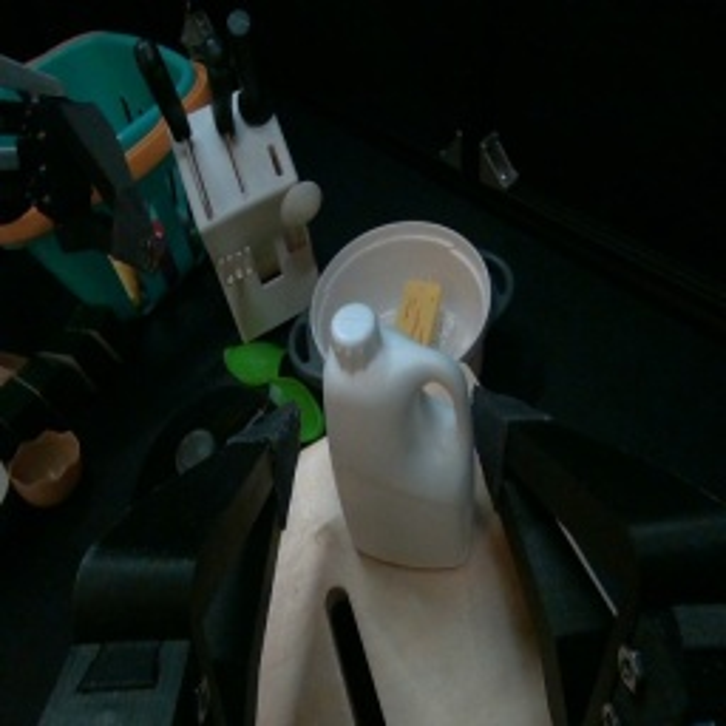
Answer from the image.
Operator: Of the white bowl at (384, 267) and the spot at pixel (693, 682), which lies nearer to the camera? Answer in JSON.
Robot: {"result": "spot at pixel (693, 682)"}
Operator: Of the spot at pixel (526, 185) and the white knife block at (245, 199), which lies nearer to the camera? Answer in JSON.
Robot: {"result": "white knife block at (245, 199)"}
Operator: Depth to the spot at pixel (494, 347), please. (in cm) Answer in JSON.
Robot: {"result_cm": 29.7}
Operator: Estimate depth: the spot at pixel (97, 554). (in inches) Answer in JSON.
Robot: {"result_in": 2.9}
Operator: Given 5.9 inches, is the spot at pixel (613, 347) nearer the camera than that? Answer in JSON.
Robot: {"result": false}
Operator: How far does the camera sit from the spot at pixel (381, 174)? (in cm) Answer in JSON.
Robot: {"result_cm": 42.7}
